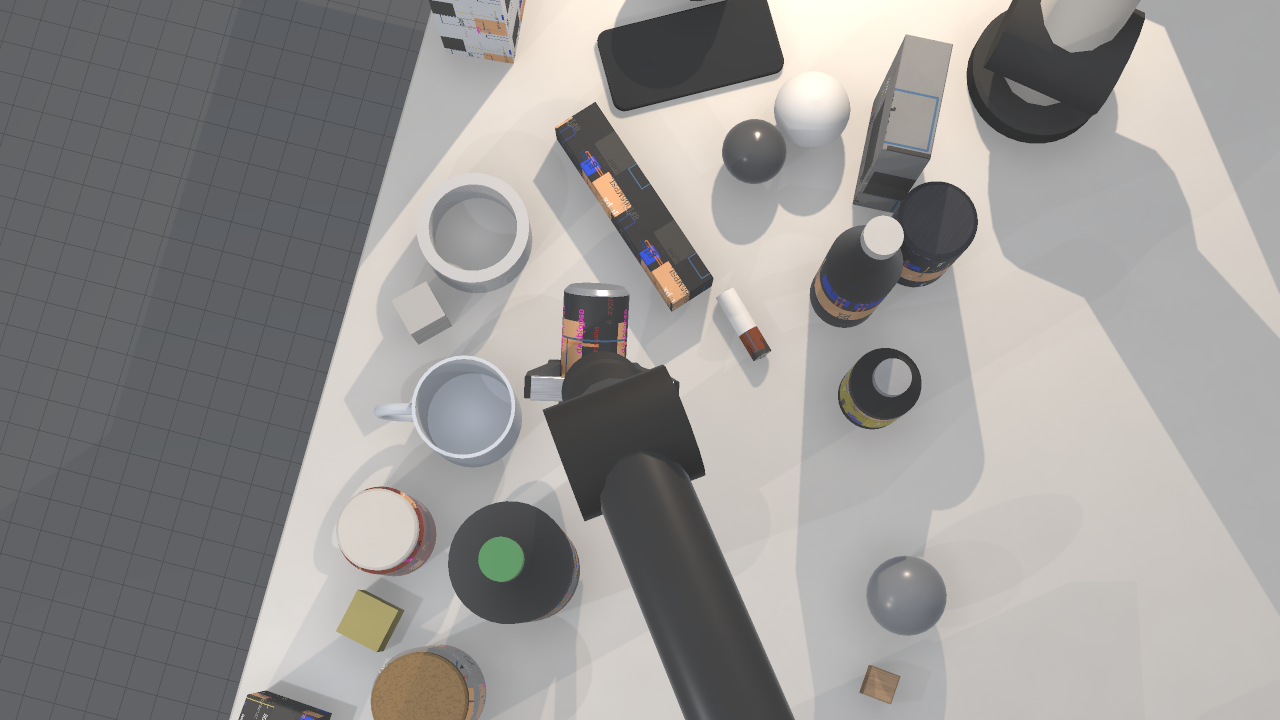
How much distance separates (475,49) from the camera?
1449 mm

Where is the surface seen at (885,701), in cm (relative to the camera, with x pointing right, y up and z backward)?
(20.5, -28.6, -136.4)

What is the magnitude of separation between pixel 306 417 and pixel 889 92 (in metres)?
1.161

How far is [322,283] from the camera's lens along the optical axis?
2262mm

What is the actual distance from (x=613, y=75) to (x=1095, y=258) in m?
0.459

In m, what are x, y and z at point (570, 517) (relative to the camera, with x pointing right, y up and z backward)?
(-0.060, -0.136, -1.410)

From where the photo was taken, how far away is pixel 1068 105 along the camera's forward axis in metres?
1.432

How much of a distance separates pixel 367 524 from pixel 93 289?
1.127 m

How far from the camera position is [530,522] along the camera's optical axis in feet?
3.789

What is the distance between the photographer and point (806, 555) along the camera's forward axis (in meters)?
1.406

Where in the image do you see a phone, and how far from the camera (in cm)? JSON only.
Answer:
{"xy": [689, 52], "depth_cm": 146.5}

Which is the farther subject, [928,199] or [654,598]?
[928,199]

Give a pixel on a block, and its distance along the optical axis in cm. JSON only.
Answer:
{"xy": [879, 684], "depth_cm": 136.5}

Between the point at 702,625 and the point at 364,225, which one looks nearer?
the point at 702,625

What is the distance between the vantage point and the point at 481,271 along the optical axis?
4.571 feet

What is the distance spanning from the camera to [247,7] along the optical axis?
2.321 metres

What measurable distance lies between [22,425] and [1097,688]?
1.505 meters

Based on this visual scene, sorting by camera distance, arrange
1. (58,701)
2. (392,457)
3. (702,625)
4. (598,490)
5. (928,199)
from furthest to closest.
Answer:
(58,701) → (392,457) → (928,199) → (598,490) → (702,625)

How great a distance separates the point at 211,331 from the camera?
225.0 centimetres
